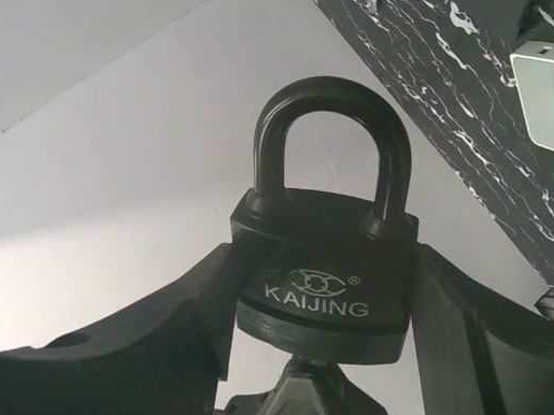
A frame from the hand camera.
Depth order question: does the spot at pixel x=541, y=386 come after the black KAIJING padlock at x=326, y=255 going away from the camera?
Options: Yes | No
No
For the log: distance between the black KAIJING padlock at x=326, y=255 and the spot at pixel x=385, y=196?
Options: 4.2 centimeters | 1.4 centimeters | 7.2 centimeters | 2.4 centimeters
2.4 centimeters
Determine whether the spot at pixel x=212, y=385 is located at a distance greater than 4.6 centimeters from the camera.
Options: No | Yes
Yes
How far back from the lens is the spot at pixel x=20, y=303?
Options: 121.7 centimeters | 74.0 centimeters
74.0 centimeters
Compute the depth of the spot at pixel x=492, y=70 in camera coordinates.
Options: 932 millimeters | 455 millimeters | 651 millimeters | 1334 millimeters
455 millimeters
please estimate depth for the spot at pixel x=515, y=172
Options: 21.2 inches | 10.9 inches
21.2 inches
